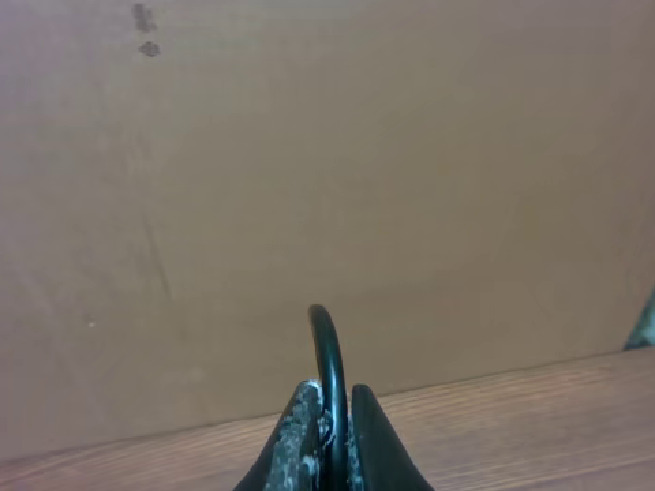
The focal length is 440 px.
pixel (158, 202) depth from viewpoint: 46.1cm
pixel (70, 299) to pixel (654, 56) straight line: 68.4cm
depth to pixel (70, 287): 50.2cm
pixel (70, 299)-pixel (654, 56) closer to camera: Pixel (654, 56)
